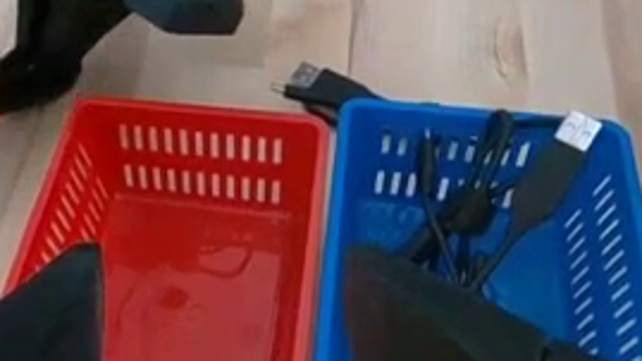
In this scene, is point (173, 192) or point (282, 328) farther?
point (173, 192)

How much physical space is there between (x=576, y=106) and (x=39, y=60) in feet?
0.905

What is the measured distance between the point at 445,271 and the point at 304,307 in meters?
0.065

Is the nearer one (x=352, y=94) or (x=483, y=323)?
(x=483, y=323)

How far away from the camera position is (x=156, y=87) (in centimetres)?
41.6

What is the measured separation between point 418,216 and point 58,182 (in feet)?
0.542

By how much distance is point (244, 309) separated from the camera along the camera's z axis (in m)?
0.340

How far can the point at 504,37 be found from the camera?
453 millimetres

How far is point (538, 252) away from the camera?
368 millimetres

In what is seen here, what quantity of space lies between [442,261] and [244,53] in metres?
0.179

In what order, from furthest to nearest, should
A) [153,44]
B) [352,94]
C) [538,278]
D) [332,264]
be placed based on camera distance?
1. [153,44]
2. [352,94]
3. [538,278]
4. [332,264]

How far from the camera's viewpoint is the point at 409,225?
1.214 ft

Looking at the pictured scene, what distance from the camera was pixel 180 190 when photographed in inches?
14.47

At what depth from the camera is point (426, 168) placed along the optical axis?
1.123ft

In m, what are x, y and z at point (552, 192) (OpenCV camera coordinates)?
(0.080, 0.004, 0.298)

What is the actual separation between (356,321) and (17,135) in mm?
334

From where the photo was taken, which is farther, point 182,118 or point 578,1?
point 578,1

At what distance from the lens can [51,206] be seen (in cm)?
30.7

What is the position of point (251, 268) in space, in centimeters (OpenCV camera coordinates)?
(-3.2, 4.0, 35.2)

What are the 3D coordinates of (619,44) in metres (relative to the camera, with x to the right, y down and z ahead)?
(0.156, -0.074, 0.452)

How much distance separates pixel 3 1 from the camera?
1.483 feet

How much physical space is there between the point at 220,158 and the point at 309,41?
12.1 centimetres

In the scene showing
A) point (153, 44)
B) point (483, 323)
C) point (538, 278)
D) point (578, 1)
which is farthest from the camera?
point (578, 1)
